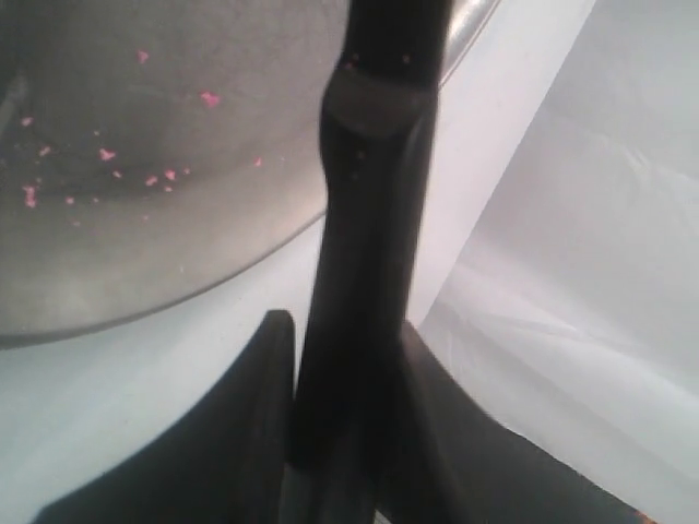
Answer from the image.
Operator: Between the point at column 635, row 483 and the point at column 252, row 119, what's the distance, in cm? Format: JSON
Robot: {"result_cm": 71.1}
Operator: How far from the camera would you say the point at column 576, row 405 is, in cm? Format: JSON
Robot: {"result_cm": 67.1}
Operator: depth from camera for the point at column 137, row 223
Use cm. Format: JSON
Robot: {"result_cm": 12.9}
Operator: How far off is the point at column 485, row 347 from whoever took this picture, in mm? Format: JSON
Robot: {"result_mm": 728}
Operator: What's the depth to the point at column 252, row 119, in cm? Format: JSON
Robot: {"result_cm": 14.7}
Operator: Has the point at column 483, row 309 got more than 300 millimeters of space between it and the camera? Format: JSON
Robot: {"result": true}
